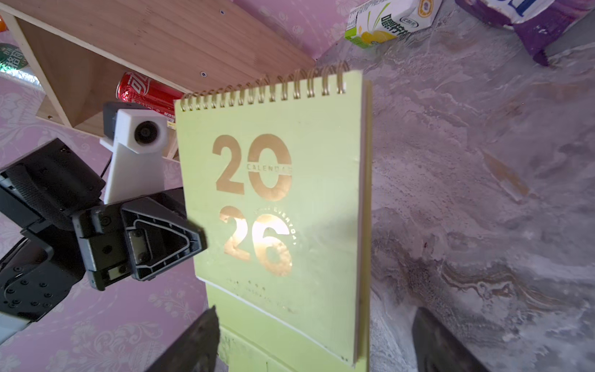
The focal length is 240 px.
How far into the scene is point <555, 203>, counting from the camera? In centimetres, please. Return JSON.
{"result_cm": 16.0}
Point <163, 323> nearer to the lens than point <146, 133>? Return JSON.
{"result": false}
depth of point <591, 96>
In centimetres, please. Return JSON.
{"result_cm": 15.7}
